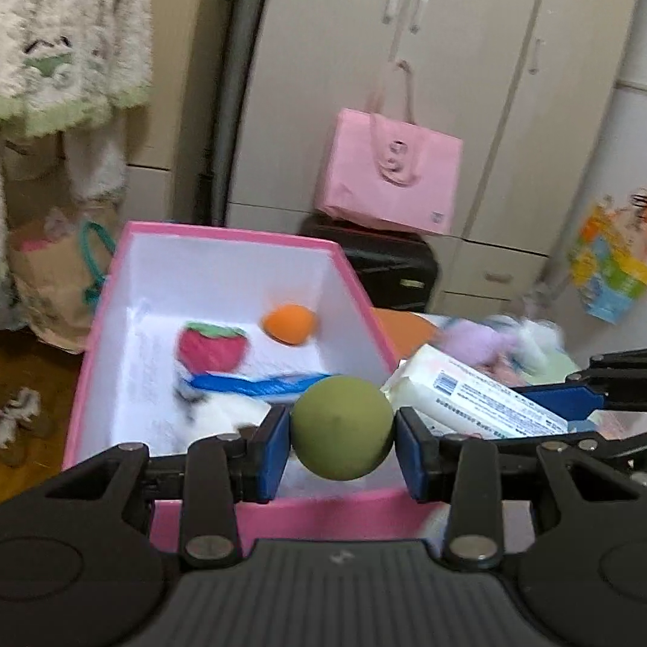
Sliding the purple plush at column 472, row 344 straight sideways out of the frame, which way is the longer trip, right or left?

left

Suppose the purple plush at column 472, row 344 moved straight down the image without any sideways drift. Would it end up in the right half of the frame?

yes

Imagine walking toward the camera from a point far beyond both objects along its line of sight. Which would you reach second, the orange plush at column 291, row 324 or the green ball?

the green ball

